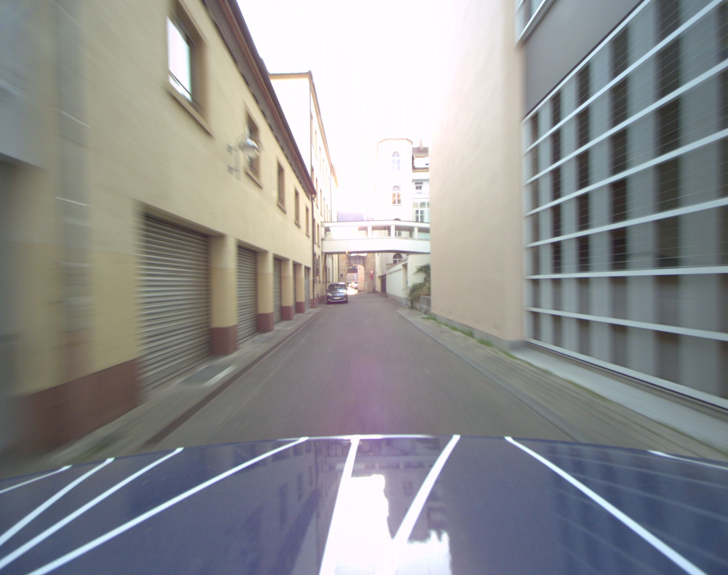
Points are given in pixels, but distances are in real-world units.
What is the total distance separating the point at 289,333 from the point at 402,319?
526cm

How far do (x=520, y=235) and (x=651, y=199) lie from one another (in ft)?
7.85

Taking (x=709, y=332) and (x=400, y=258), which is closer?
(x=709, y=332)

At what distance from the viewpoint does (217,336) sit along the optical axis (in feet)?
22.2

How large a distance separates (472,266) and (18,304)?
7.62 meters

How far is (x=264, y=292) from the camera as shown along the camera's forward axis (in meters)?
10.2

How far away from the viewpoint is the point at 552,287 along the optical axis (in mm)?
4924

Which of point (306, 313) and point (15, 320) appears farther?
point (306, 313)

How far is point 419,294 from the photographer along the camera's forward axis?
15.0 meters

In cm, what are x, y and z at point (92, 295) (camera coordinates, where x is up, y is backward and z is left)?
(-9, -334, 314)

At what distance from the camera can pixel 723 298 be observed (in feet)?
8.91

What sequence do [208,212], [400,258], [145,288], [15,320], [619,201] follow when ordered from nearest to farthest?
[15,320] → [145,288] → [208,212] → [619,201] → [400,258]

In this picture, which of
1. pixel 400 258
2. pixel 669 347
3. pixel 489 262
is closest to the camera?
pixel 669 347

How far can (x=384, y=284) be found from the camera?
32.9m

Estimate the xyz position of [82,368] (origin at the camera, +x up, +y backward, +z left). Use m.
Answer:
(-0.90, -3.22, 3.15)

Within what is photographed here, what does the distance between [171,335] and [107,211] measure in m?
2.61

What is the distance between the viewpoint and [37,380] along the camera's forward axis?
273cm

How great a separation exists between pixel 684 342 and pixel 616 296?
0.91 m

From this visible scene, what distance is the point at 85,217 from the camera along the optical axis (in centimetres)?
328

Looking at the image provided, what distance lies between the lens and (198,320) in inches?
254

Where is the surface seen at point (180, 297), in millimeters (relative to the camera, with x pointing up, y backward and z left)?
(-195, -5810, 3674)

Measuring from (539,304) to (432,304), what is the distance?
20.1ft

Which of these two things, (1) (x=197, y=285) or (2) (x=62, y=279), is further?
(1) (x=197, y=285)
